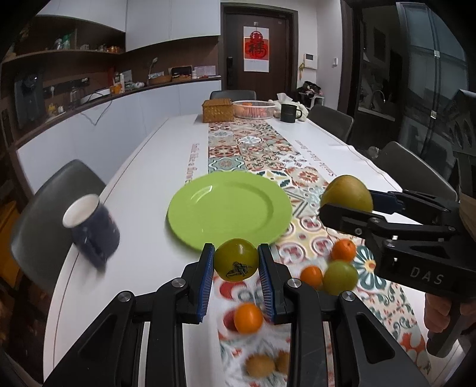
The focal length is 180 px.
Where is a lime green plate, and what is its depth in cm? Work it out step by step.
Pixel: (219, 207)
Edge pixels: (167, 213), (291, 206)
Span in the image = sqrt((291 - 167)^2 + (213 - 206)^2) = 124 px
Real span ≈ 21.6 cm
Depth = focal length * real span / span in the image = 180 * 21.6 / 124 = 31.4 cm
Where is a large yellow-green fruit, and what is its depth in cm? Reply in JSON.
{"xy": [346, 191], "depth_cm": 12.1}
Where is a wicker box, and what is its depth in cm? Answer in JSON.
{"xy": [217, 110], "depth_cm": 82.5}
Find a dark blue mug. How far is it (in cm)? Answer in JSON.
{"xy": [95, 231], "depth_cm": 21.0}
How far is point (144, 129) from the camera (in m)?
1.716
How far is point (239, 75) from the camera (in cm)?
193.2
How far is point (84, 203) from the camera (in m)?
0.231
